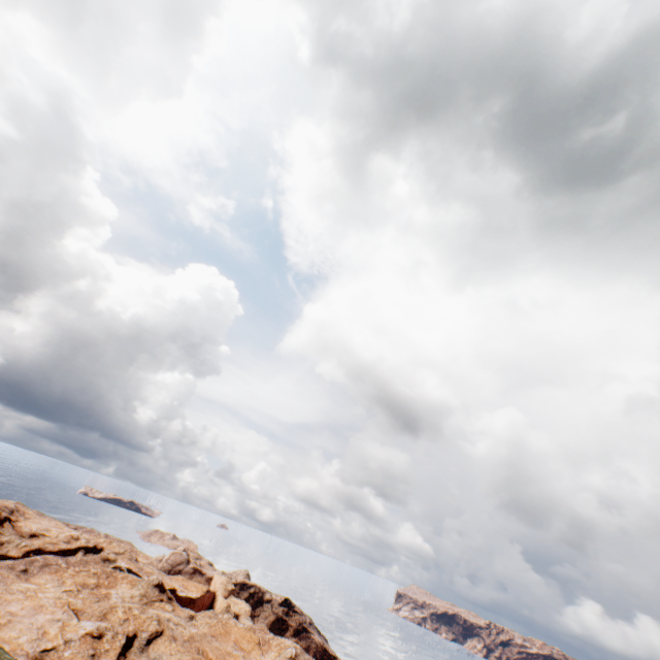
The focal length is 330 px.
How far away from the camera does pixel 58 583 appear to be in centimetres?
4456

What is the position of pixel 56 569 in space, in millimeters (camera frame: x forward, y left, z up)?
(46750, 38788, -33967)

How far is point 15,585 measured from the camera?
37344mm

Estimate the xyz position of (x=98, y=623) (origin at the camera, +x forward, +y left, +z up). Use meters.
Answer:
(34.50, 24.20, -30.67)

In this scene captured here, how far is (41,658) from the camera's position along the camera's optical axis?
29.2m

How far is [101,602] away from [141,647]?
1435 cm

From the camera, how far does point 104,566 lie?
54.3 m

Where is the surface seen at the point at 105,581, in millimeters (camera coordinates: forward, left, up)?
(51000, 34664, -38808)

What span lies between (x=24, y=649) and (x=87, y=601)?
17.9 metres

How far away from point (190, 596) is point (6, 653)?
46.0 m

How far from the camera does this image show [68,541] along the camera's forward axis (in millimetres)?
64000

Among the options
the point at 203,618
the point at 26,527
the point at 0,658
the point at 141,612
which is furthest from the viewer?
the point at 26,527

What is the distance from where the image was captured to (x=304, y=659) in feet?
190

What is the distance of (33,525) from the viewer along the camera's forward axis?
64.7 metres

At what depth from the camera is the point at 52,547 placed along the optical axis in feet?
194

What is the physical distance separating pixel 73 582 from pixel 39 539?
24.3 meters

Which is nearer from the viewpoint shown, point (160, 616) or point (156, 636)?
point (156, 636)

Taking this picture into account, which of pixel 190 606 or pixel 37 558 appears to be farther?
pixel 190 606

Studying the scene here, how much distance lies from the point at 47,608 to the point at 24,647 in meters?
7.65

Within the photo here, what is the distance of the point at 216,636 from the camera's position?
4459 centimetres

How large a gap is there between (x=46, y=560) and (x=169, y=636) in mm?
24061

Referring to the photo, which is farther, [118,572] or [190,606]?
[190,606]

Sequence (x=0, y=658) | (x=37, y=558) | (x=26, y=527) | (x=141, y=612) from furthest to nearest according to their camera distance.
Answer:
(x=26, y=527), (x=37, y=558), (x=141, y=612), (x=0, y=658)
